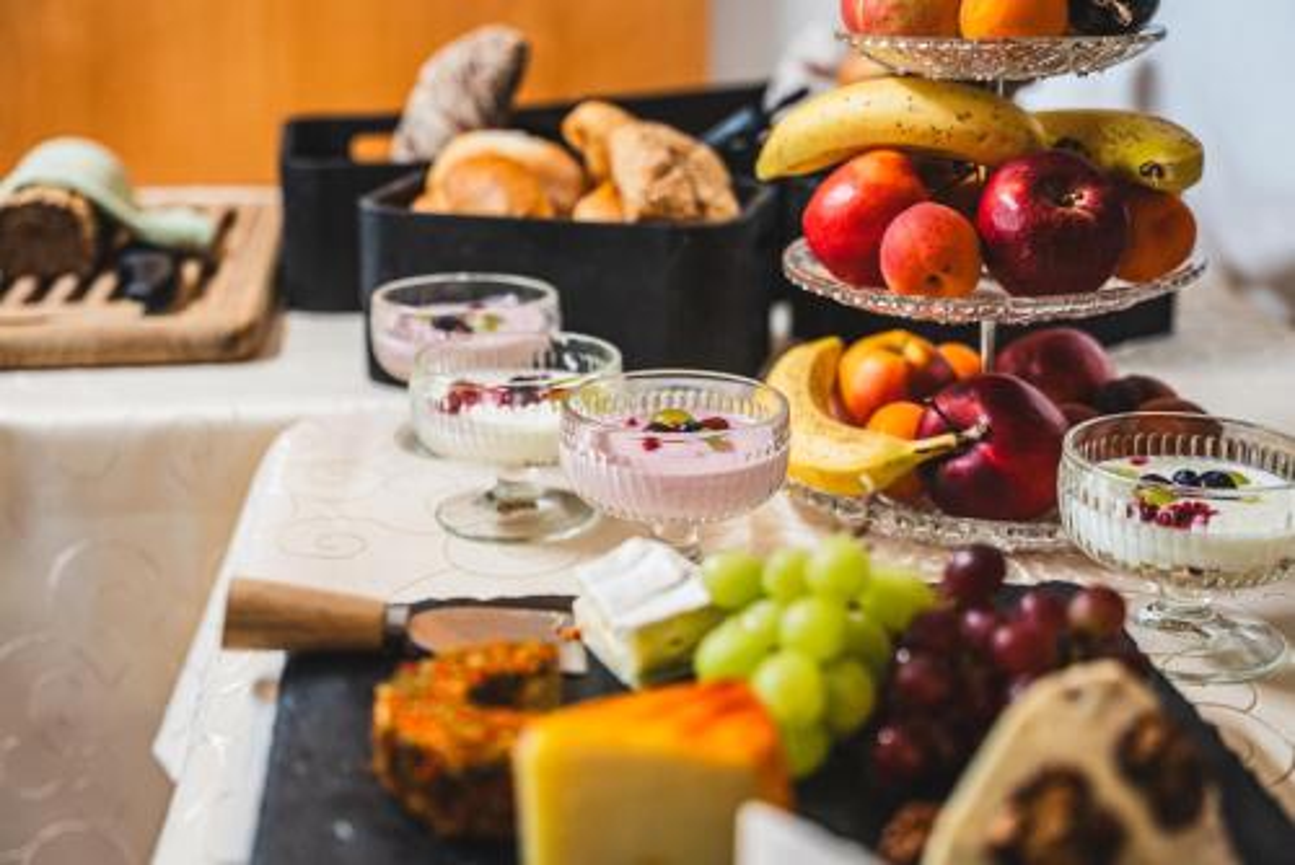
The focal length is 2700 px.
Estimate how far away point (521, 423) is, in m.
1.577
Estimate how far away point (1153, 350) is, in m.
2.002
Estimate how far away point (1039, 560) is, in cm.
156.3
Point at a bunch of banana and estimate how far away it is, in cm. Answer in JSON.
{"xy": [900, 125], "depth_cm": 160.1}
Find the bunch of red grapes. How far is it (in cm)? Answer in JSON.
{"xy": [980, 664], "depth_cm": 122.0}
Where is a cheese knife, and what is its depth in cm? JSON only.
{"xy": [387, 622], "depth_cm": 134.1}
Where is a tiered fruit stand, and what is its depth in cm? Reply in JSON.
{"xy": [985, 296], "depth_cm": 157.7}
